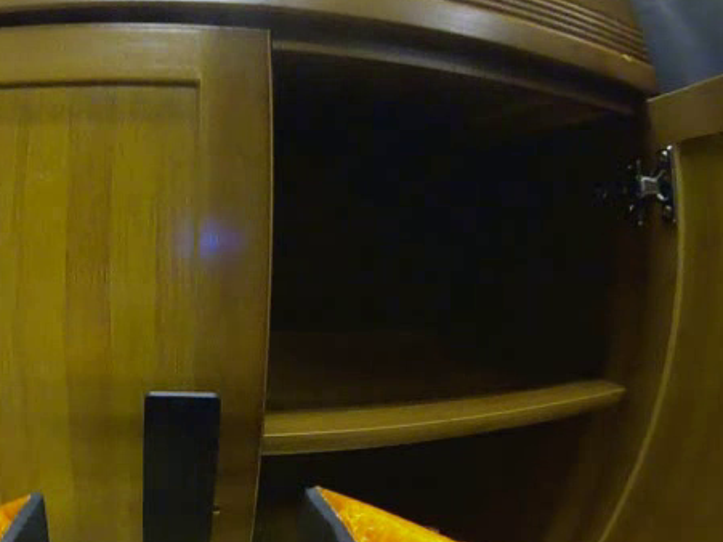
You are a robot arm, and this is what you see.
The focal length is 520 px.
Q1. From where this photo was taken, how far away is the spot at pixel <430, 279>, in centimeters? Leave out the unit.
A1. 61

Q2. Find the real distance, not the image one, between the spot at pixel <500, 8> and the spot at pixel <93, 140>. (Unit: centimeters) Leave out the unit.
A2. 25

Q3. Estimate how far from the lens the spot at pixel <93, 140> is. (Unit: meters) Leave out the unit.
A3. 0.19

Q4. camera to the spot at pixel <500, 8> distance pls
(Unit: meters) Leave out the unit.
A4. 0.27

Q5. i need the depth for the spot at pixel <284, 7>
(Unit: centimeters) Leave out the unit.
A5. 22

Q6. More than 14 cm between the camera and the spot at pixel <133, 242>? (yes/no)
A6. yes

